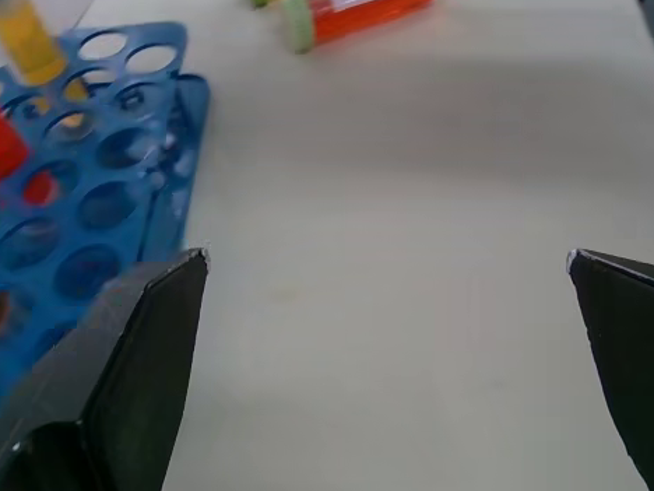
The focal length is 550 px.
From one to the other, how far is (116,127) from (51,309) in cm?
9.7

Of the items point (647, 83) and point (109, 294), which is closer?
point (109, 294)

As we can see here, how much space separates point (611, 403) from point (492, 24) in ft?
1.085

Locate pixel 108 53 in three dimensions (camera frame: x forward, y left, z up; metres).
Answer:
(0.339, 0.134, 0.118)

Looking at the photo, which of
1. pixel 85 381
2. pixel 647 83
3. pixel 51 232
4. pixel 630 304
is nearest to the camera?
pixel 85 381

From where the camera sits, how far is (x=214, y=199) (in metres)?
0.306

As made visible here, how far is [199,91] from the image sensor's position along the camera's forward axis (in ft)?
1.099

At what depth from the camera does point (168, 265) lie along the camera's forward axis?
8.9 centimetres

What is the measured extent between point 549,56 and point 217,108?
0.689ft

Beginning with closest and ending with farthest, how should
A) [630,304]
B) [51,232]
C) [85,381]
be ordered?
[85,381] → [630,304] → [51,232]

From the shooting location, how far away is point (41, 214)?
242mm

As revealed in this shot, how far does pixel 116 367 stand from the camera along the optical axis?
65 millimetres

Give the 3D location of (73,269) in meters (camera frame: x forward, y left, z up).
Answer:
(0.229, 0.104, -0.010)

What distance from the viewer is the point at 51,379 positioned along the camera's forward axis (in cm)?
6.4

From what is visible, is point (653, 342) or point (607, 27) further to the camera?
point (607, 27)

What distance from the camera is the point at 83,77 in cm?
30.2

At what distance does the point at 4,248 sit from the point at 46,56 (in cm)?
11.3

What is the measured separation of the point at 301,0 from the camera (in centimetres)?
34.0

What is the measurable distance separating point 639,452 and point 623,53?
12.61 inches

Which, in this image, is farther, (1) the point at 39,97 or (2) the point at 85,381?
(1) the point at 39,97

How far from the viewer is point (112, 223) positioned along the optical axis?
0.246 metres

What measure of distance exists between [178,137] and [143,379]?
250 mm

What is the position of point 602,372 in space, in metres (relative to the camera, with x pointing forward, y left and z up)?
(0.092, -0.047, -0.022)
